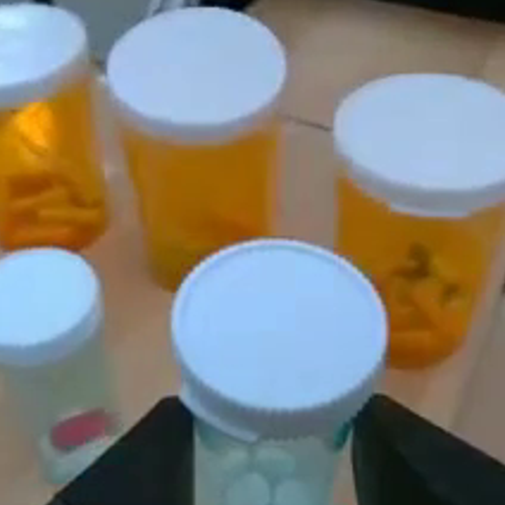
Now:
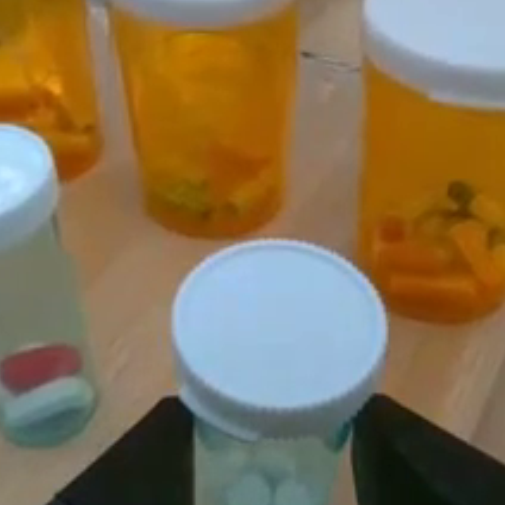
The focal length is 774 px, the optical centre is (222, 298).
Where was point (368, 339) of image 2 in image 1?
moved
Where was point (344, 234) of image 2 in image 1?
hidden
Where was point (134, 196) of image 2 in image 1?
[141, 266]
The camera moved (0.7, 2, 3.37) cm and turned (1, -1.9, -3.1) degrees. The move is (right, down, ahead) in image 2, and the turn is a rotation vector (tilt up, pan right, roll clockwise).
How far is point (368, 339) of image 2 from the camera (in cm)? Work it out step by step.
Match in image 1: it moved, so can't triangulate
Depth by eye ≈ 9.3 cm
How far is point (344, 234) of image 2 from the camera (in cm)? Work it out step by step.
Match in image 1: hidden, so can't triangulate
Depth by eye ≈ 20.0 cm
